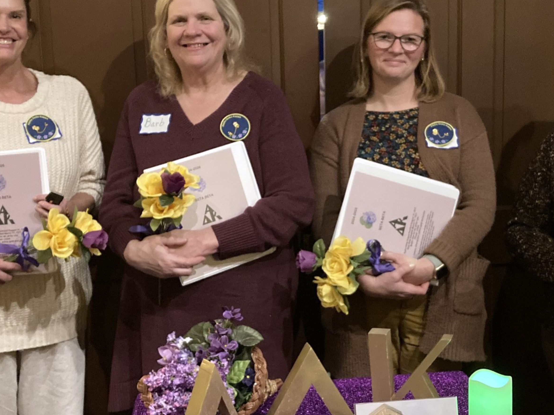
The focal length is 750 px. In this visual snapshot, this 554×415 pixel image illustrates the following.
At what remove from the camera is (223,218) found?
224cm

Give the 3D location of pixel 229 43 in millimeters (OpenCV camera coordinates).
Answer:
(-150, -517, 2413)

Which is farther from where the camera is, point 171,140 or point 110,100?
point 110,100

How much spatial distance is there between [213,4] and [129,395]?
1251 millimetres

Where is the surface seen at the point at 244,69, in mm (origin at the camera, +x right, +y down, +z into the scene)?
(-103, -445, 2452)

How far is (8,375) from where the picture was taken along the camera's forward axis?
2389 mm

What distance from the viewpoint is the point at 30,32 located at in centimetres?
246

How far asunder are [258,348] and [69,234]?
1.84 feet

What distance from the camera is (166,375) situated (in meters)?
1.57

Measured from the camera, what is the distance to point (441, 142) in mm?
2381

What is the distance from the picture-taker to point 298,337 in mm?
2798

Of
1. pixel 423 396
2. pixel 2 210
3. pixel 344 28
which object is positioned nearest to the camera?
pixel 423 396

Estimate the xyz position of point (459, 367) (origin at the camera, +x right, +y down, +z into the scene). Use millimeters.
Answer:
(641, 561, 2585)

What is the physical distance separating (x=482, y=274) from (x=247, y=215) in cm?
82

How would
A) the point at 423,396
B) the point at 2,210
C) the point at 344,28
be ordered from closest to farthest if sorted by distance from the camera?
the point at 423,396 < the point at 2,210 < the point at 344,28

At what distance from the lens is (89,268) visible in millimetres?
2683

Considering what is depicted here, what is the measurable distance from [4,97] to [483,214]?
1.54 m

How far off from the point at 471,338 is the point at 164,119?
1194 millimetres

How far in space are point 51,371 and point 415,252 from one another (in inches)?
47.6

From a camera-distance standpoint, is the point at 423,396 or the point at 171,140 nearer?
the point at 423,396

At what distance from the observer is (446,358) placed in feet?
7.84

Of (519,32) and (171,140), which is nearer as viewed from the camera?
(171,140)

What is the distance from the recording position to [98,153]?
2.52m
